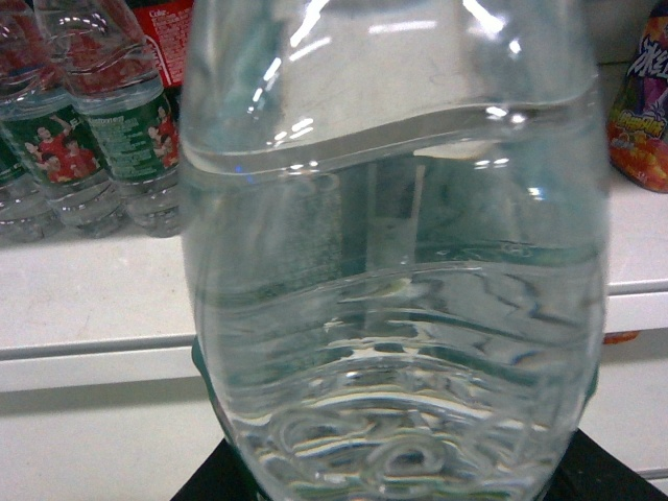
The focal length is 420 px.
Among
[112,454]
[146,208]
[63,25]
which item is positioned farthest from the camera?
[112,454]

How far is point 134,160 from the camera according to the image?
30.8 centimetres

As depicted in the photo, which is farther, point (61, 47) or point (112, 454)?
point (112, 454)

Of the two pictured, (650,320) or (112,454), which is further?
(112,454)

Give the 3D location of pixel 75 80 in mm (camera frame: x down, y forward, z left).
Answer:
(-116, 273, 173)

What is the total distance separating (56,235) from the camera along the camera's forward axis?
1.241 feet

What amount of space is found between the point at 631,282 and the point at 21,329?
17.12 inches

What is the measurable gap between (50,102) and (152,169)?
0.08 meters

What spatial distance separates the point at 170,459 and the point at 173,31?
0.44 meters

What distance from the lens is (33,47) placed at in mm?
274

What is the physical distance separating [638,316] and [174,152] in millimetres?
360

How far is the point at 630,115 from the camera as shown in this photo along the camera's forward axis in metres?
0.34

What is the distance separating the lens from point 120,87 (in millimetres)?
280

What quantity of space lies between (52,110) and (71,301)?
0.14m

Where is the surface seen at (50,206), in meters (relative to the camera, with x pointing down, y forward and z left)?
(-0.044, 0.353, 0.246)

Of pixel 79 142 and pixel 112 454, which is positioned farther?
pixel 112 454

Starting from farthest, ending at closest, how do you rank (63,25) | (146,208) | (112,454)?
(112,454), (146,208), (63,25)

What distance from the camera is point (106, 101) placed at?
281 millimetres

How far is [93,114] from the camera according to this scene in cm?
28.4

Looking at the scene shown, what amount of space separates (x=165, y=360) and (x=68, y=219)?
0.528ft

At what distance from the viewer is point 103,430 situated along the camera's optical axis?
507mm

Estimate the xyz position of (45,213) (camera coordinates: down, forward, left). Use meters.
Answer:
(-0.039, 0.364, 0.257)

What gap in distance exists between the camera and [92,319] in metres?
0.31
